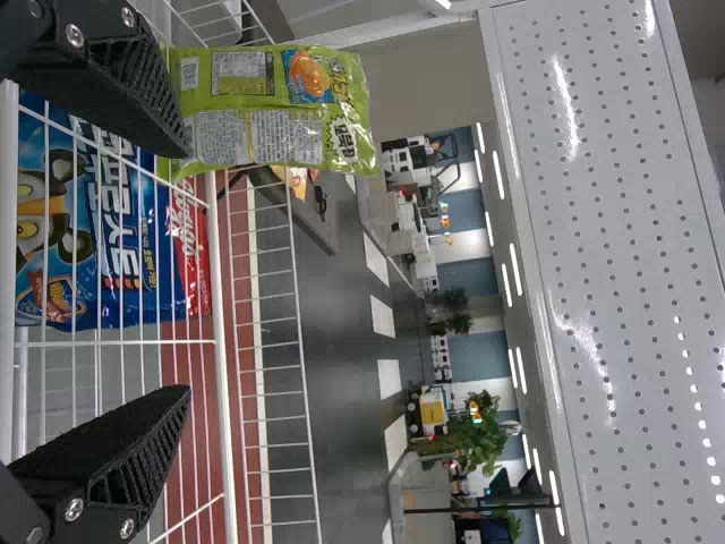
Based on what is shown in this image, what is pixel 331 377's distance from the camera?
12.664 feet

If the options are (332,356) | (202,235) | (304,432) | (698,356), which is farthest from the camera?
(332,356)

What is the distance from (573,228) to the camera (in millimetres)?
451

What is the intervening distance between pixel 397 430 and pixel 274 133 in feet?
20.360

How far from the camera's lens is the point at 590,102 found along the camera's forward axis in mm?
465

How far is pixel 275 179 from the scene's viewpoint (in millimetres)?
1239

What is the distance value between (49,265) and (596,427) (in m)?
0.544

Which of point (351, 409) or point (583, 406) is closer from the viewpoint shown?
point (583, 406)

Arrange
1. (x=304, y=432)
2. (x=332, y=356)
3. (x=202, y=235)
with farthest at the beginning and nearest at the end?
(x=332, y=356) > (x=304, y=432) > (x=202, y=235)

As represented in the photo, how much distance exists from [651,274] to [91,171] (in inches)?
22.10

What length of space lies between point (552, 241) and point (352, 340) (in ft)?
14.164

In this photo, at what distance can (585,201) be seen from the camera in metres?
0.452

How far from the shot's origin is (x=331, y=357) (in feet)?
12.936

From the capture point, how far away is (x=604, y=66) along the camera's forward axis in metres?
0.468

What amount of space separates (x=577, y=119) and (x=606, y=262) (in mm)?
154

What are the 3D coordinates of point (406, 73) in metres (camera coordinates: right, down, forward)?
(0.174, -0.890, 2.014)

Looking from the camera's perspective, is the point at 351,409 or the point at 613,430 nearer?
the point at 613,430

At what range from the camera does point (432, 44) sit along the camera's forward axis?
1874mm

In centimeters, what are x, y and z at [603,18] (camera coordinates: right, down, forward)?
(25.3, -27.0, 47.5)

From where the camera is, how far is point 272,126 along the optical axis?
1.511 feet

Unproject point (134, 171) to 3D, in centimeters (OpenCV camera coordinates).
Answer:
(-24.0, -10.1, 45.7)

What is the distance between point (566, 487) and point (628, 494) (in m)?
0.053

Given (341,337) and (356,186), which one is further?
(356,186)
